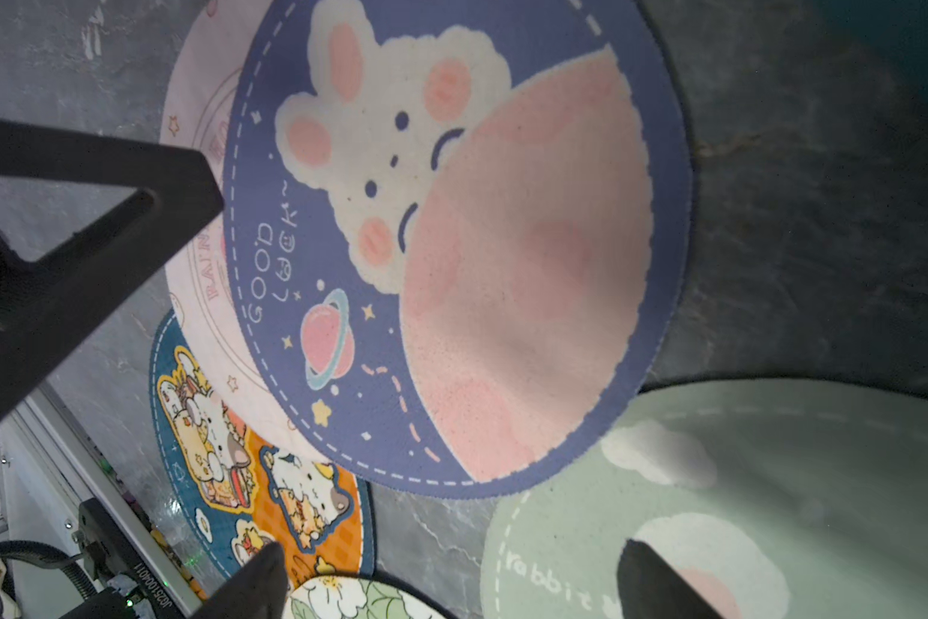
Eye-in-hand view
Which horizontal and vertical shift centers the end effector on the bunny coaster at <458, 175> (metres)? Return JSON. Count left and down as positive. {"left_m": -0.002, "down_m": -0.076}
